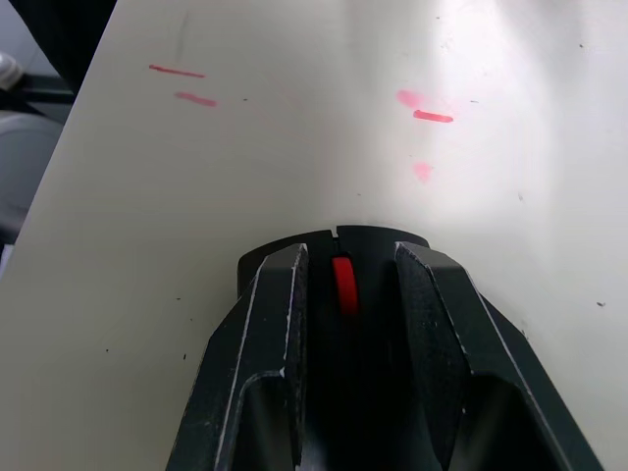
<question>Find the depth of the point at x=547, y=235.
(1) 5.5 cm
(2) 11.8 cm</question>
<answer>(2)</answer>
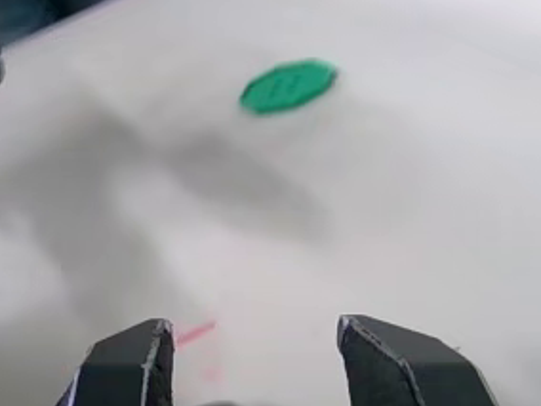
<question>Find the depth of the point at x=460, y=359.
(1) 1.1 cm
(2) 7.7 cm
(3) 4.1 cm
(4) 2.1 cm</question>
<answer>(2)</answer>
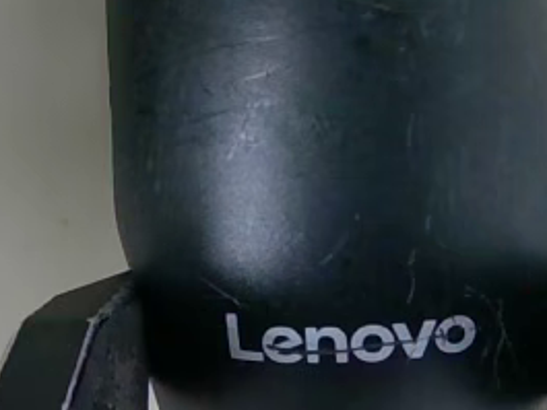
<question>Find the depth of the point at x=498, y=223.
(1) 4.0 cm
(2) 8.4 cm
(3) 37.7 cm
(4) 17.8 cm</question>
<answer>(2)</answer>
